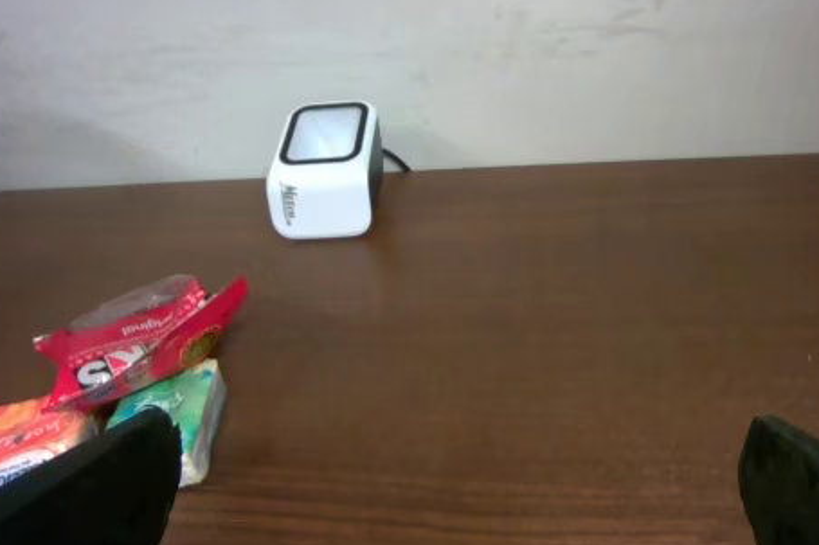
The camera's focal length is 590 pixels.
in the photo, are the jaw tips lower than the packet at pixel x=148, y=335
Yes.
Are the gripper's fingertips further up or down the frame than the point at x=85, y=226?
The gripper's fingertips are further down in the frame.
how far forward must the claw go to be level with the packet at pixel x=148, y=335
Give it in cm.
Around 20.8 centimetres to go.
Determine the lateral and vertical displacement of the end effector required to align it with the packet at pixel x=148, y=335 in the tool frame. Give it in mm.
Shift 181 millimetres to the left and 126 millimetres down.
